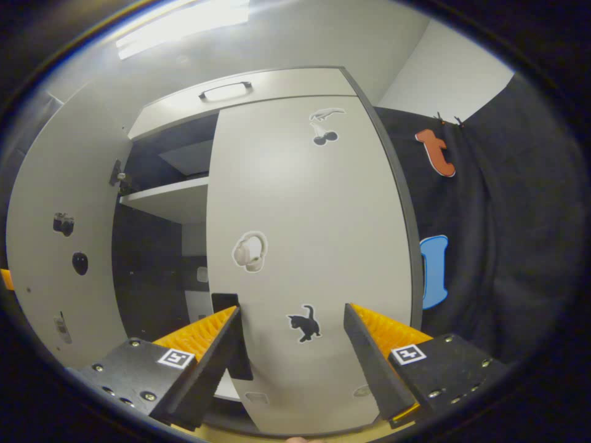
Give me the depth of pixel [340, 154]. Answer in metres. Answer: about 0.249 m
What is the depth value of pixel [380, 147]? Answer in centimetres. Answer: about 24.9 cm
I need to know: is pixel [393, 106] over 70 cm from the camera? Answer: yes
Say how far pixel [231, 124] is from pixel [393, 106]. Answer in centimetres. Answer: about 179.9 cm
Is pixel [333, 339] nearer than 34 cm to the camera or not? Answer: yes
